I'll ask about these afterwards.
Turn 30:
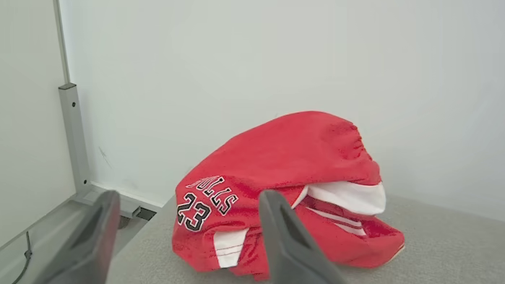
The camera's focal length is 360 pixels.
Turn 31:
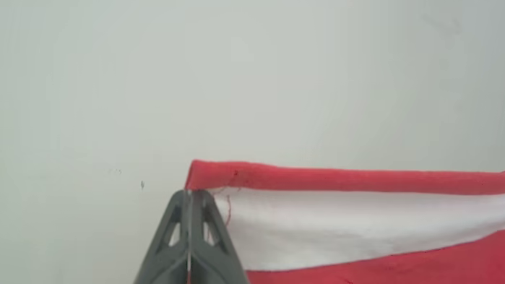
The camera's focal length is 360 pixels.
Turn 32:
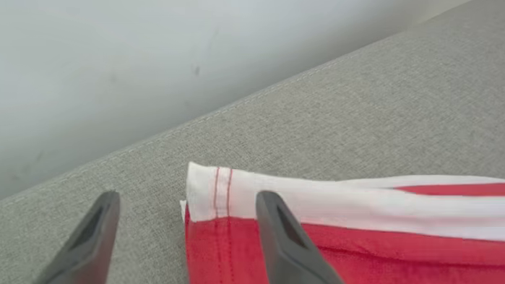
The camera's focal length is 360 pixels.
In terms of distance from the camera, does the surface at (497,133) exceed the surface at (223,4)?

No.

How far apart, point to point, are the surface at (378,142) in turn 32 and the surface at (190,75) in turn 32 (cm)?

Close to 18 centimetres.

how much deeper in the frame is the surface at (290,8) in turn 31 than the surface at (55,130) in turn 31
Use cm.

Approximately 9 centimetres.

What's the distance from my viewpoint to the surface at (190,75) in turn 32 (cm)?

32 centimetres or so.

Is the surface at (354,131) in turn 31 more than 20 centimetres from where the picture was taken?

Yes.

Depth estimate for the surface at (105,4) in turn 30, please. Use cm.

It's 71 centimetres away.

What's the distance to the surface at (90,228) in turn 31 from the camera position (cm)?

That's 33 centimetres.

